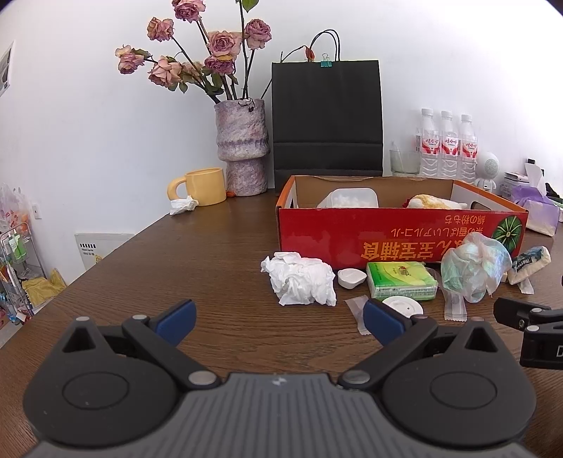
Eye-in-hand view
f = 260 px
> The green tissue pack at (x=402, y=284) would linger in the frame longest under a pan in which direction, right or left?
right
> Someone meant to say 'the left one' of the crumpled white tissue at (x=301, y=282) and the yellow mug at (x=203, y=186), as the camera sees them, but said 'the right one' by mistake. Which did they intend, the crumpled white tissue at (x=301, y=282) or the yellow mug at (x=203, y=186)?
the yellow mug
> If the yellow mug at (x=203, y=186) had been mistakenly moved to exactly where the crumpled white tissue at (x=301, y=282) is, which way would it need to go back in the image, left or right?
left
> Which way should the green tissue pack at (x=402, y=284) slide to reach the nearer side edge of the photo, left or right?
right
> If the yellow mug at (x=203, y=186) and the green tissue pack at (x=402, y=284) swapped places, would the yellow mug at (x=203, y=186) look smaller to the camera afterward?
no
